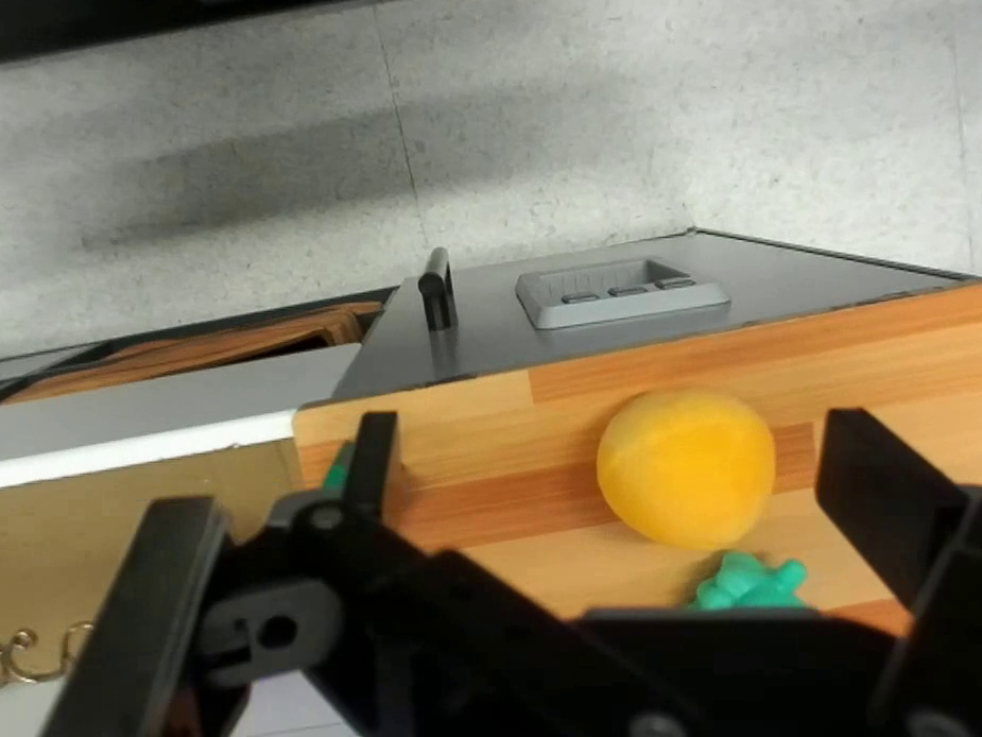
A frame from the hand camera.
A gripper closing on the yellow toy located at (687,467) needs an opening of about 7 cm.
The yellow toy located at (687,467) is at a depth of 30 cm.
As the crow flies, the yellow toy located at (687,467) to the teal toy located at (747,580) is 6 cm.
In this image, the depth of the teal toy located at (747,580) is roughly 32 cm.
